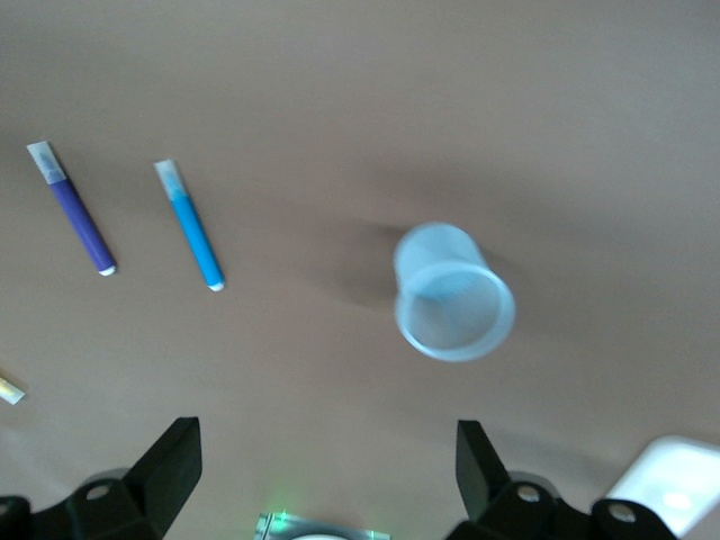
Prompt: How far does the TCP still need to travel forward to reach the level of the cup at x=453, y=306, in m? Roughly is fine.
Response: Looks like 0.27 meters.

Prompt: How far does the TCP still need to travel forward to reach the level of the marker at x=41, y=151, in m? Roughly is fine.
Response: Looks like 0.24 meters.

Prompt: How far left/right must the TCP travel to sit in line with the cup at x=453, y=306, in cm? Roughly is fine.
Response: It's 10 centimeters right.

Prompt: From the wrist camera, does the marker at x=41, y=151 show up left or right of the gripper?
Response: Should be left.

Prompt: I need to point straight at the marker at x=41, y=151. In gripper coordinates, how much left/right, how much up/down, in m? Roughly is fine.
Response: Move the gripper 0.27 meters left and 0.14 meters up.

